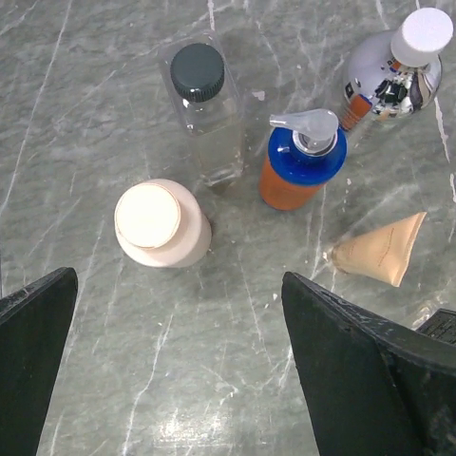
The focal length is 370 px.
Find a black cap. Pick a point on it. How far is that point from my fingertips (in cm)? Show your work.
Where the fingertips would meet: pixel (184, 277), depth ≈ 14.9 cm
Black cap: pixel (198, 66), depth ≈ 23.8 cm
Forward = object depth − fingertip depth = 23.8 − 14.9 = 8.9 cm
Right of the fingertips ≈ 0.9 cm
Down from the fingertips ≈ -12.4 cm
Straight-line distance = √(forward² + right² + down²) = √(8.9² + 0.9² + (-12.4)²) = 15.3 cm
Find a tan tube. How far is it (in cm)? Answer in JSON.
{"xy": [377, 254], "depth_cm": 27.6}
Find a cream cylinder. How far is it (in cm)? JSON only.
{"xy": [161, 227], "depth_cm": 25.6}
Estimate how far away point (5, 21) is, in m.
0.471
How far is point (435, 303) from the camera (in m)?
0.367
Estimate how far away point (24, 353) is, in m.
0.103
